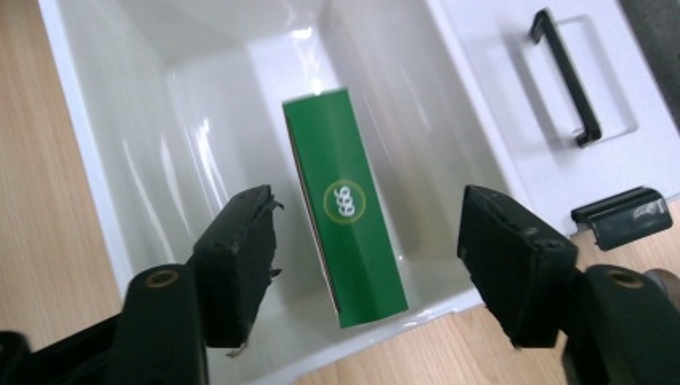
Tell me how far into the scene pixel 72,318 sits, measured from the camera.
9.9 inches

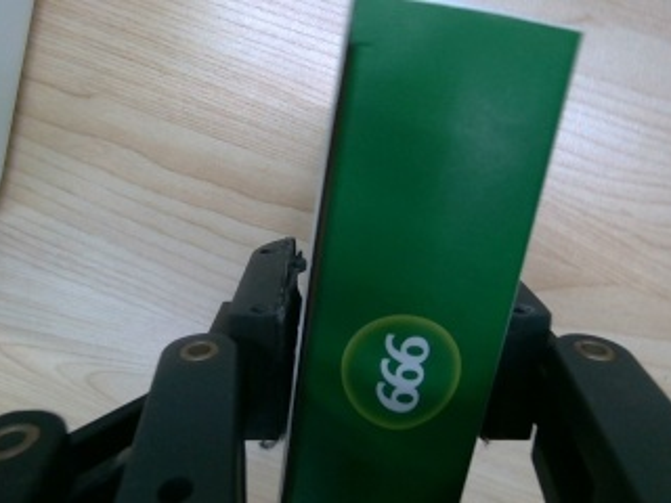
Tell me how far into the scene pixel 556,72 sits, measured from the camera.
2.4 inches

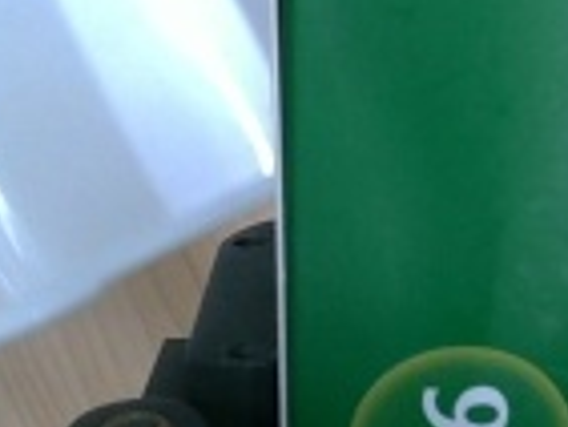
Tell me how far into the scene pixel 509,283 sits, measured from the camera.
2.6 inches

